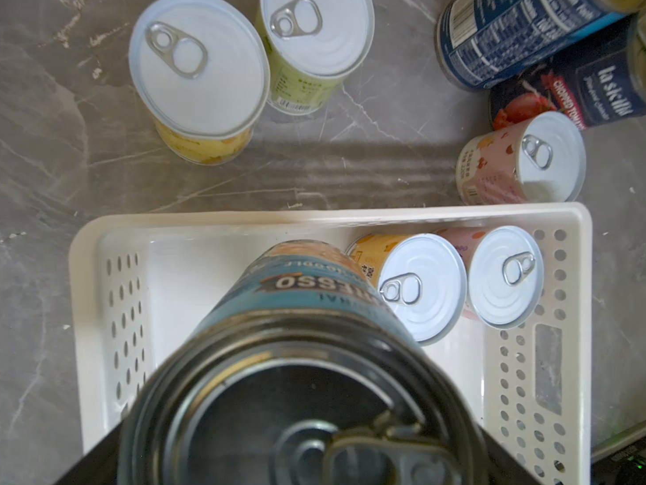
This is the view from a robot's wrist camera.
The approach-axis offset between the TCP and the blue can at <500, 30> is 209 mm.
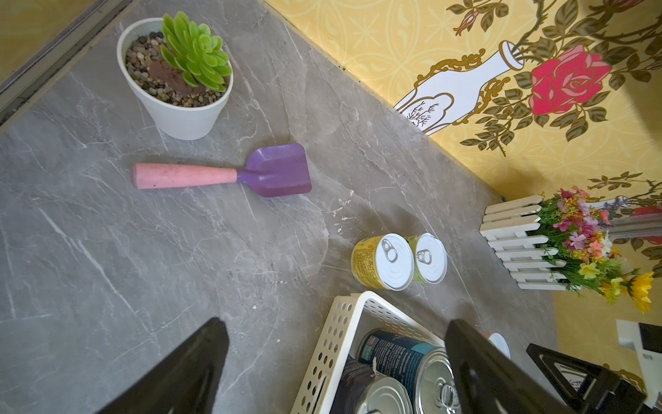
The approach-axis offset between the TCP and the potted succulent at <173, 61> is 167 mm.
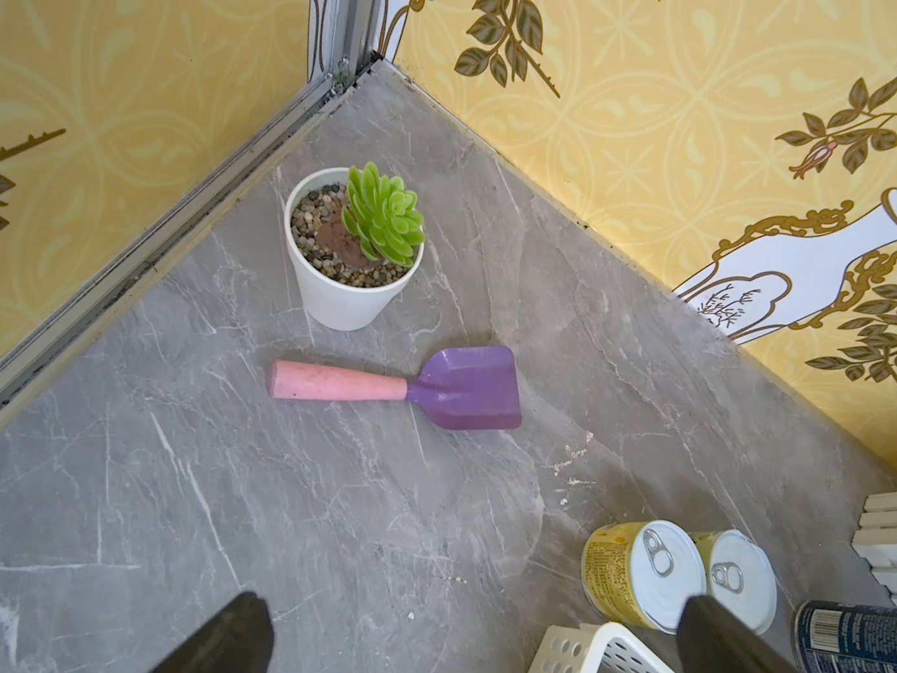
The approach-axis offset between the TCP and the pink handle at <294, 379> is 204 mm.
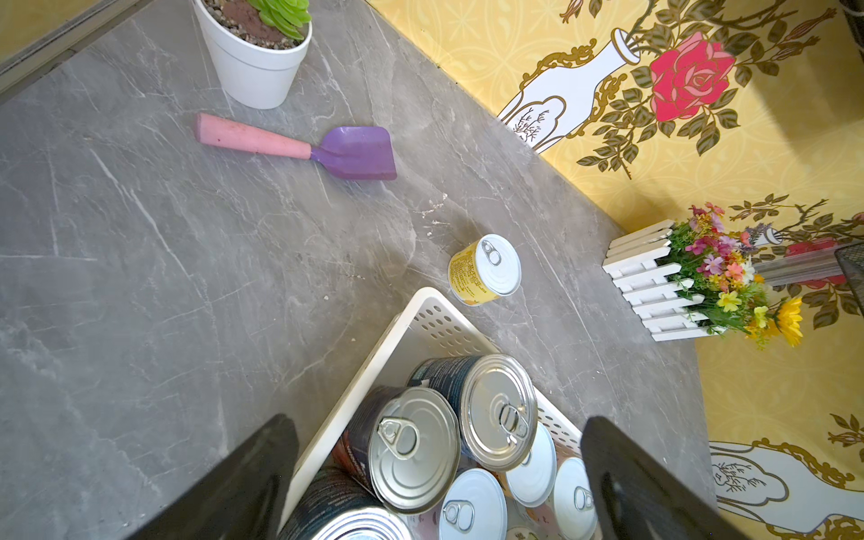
The approach-axis offset between the TCP and the basket at <430, 330> is 206 mm.
